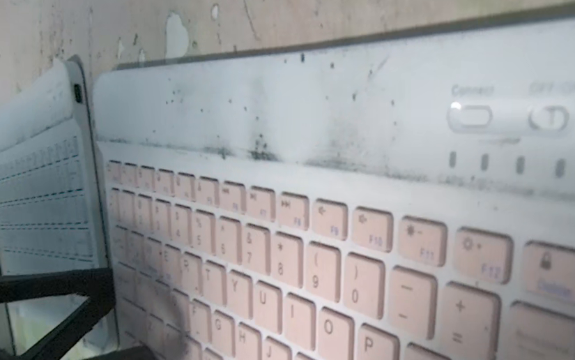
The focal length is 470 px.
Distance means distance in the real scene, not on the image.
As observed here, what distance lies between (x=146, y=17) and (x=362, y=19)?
0.418ft

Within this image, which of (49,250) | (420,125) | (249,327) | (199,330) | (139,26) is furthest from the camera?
(49,250)

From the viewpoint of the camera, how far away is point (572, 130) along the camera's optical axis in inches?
3.05

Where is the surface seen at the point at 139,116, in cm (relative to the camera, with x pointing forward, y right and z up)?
(22.7, -5.7, 2.2)

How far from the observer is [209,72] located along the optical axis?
0.18 m

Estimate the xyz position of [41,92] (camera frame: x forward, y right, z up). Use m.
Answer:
(0.336, -0.135, 0.042)

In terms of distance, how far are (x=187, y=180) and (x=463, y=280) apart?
0.13m

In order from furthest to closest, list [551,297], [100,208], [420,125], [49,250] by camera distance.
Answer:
[49,250] → [100,208] → [420,125] → [551,297]

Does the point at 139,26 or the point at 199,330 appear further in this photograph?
the point at 139,26

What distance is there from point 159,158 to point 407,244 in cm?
13.2

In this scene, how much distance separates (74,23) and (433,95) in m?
0.24

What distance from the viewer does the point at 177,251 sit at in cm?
20.4

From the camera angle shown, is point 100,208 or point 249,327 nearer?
point 249,327

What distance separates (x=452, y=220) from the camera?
0.316 feet

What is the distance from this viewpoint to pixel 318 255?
0.13 m

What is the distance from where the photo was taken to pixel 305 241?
0.14 m

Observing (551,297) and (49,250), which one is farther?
(49,250)

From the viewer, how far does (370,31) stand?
0.12 m

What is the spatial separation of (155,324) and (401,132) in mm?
159

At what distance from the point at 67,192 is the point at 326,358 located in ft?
0.75

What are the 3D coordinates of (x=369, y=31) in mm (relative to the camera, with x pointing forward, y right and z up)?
(124, 22, 34)

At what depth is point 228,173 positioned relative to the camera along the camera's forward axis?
0.558 feet

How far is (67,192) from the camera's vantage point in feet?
1.03
